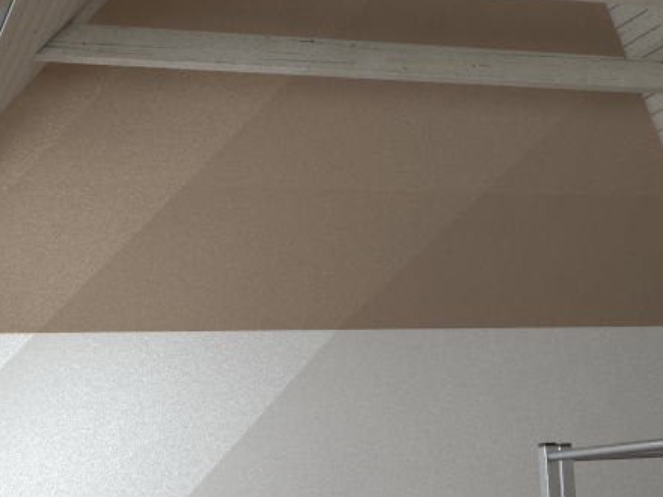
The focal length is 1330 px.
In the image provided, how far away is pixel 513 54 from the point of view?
153 inches

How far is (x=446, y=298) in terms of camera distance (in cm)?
453

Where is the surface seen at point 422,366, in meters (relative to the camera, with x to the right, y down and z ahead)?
(0.31, 0.40, 4.51)

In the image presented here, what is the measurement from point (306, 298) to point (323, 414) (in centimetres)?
39

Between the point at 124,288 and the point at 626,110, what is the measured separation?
1.71 meters

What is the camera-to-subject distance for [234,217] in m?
4.11

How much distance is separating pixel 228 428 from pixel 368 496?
0.53 meters

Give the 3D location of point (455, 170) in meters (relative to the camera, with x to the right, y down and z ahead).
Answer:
(0.39, -0.24, 4.32)

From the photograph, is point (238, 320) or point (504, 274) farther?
point (504, 274)

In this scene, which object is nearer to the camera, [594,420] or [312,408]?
[312,408]

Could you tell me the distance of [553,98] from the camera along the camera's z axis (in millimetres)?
4336

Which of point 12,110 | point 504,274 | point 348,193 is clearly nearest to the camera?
point 12,110

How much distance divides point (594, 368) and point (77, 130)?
2060mm

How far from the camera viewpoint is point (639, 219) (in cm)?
467

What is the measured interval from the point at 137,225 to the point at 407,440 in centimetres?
119

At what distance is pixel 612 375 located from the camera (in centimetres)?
480

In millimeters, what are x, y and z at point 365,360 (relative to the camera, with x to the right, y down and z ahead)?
(112, 376, 4440)

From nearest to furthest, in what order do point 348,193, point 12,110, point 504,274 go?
point 12,110 → point 348,193 → point 504,274

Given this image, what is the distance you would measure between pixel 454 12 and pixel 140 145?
101 centimetres

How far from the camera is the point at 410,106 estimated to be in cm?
416

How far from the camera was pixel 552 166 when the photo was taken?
444 cm

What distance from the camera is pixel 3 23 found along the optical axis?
8.80 ft

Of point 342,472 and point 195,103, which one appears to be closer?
point 195,103
